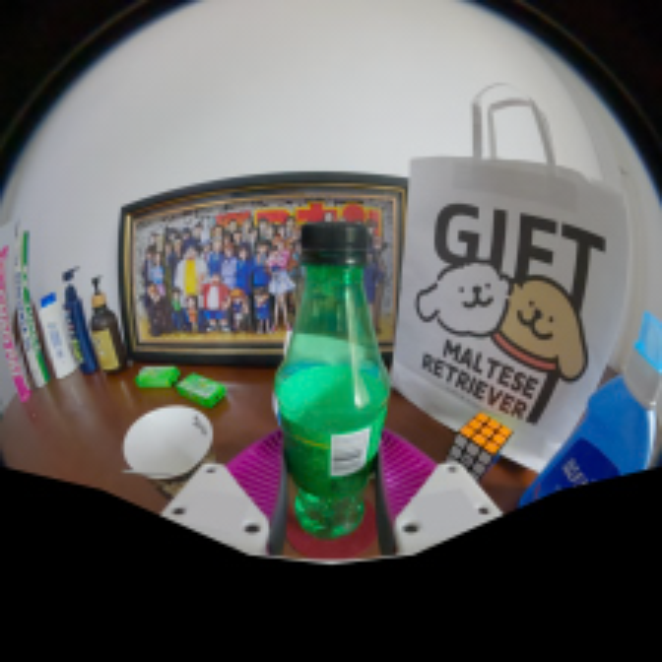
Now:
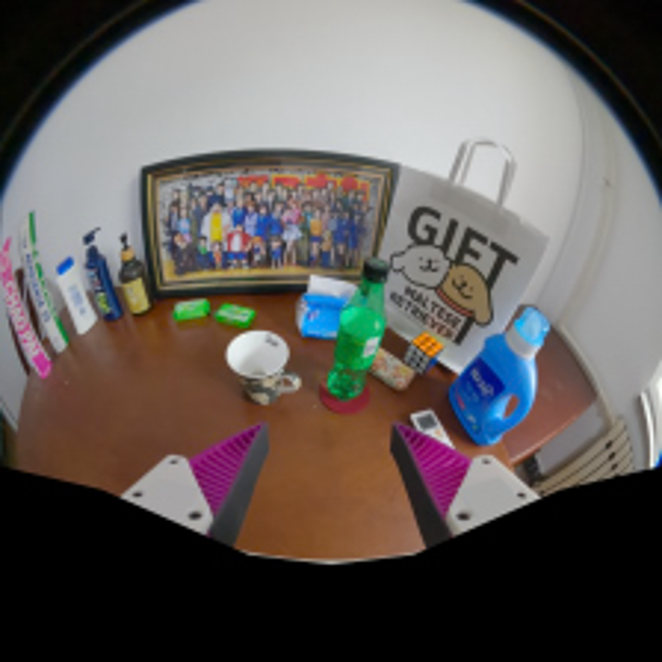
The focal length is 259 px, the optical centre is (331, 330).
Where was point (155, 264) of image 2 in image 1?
[130, 319]
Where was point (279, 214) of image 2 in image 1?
[263, 257]
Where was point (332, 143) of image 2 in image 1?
[327, 167]
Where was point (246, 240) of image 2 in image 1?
[225, 294]
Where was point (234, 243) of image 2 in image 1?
[211, 298]
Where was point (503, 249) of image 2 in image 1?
[583, 232]
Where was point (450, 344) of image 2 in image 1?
[523, 425]
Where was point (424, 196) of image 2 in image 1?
[447, 189]
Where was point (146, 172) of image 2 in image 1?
[125, 213]
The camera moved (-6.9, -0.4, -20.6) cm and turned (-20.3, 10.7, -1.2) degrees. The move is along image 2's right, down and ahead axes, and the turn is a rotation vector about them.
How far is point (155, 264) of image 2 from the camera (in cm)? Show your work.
In image 1: (130, 319)
Lens distortion: too large to triangulate
Estimated depth ≈ 51.4 cm
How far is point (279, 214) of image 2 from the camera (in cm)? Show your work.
In image 1: (263, 257)
Lens distortion: too large to triangulate
Estimated depth ≈ 54.5 cm
